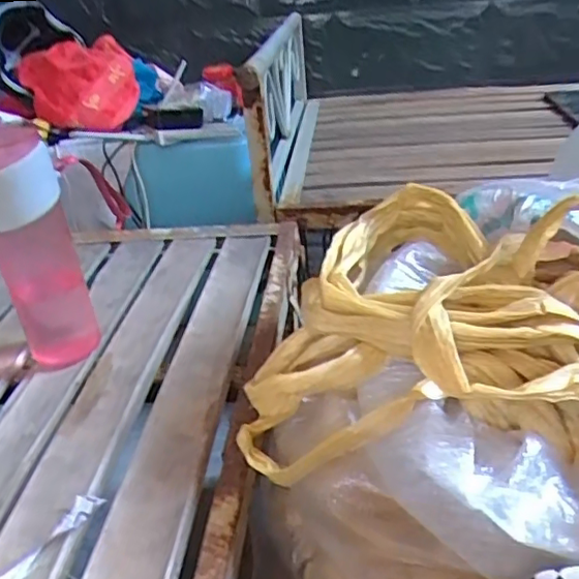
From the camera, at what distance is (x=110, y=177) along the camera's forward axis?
48.39 inches

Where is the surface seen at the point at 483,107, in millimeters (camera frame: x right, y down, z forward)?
(480, -452, 1528)

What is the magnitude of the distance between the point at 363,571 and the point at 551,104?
49.71 inches

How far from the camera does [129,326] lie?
0.637 meters

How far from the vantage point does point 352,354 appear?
437 millimetres

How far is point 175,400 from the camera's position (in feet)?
1.761

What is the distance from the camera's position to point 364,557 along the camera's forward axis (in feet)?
1.310

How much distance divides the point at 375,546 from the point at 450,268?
9.79 inches

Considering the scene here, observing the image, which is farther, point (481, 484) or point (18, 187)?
point (18, 187)

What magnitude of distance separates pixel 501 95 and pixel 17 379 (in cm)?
144.7

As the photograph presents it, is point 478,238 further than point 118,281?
No

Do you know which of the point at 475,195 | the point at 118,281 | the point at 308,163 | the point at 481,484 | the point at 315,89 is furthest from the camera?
the point at 315,89

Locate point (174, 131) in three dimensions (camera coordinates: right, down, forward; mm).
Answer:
(-214, -293, 1145)

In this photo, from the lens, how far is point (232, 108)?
133.6 centimetres

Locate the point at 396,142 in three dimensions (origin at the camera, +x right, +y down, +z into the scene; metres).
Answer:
(0.220, -0.303, 1.267)

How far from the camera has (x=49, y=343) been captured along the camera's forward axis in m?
0.589

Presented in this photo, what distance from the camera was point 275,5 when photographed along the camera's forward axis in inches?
53.04

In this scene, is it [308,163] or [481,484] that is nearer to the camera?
[481,484]

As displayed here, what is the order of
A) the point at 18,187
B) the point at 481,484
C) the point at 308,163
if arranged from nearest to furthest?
the point at 481,484, the point at 18,187, the point at 308,163

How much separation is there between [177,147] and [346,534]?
91.3 centimetres

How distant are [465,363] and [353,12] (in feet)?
3.693

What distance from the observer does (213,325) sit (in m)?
0.626

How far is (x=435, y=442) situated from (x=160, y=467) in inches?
8.56
